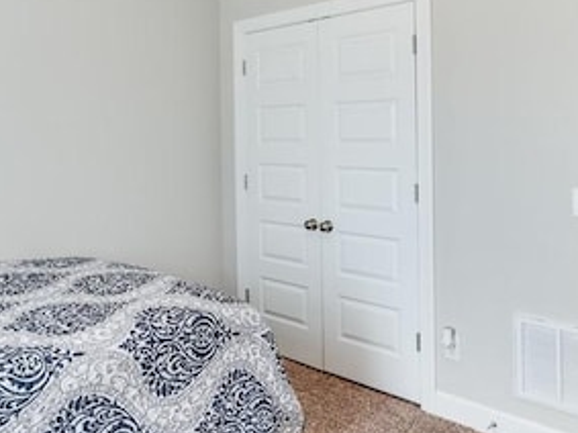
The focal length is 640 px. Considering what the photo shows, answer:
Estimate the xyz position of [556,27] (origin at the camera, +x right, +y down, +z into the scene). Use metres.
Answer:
(1.06, -0.75, 2.66)

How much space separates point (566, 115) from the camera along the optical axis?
266 centimetres

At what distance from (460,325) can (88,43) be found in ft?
7.60

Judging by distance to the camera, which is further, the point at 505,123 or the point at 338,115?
the point at 338,115

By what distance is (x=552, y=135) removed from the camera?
2702 mm

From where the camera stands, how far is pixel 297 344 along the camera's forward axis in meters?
3.78

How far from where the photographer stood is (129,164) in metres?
3.51

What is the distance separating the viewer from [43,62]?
311 centimetres

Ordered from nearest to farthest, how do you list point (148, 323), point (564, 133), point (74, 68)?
1. point (148, 323)
2. point (564, 133)
3. point (74, 68)

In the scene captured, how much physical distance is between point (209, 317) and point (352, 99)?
1.58 m

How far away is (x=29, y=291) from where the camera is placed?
8.01 feet

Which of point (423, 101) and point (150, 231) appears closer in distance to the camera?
point (423, 101)

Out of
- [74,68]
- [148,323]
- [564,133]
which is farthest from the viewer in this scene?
[74,68]

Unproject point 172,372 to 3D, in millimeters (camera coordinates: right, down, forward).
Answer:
(-382, 507, 2058)

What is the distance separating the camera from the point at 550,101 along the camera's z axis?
270 centimetres

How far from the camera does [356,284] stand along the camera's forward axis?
3.44 m

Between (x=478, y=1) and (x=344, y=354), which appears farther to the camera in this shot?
(x=344, y=354)

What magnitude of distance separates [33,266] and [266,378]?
1.26 meters

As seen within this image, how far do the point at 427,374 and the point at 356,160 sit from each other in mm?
1123

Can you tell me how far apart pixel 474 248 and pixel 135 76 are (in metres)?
1.99

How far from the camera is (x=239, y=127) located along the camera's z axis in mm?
3928

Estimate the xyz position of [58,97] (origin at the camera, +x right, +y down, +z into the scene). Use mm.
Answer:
(-1169, -602, 3176)

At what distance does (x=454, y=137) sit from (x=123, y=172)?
173cm
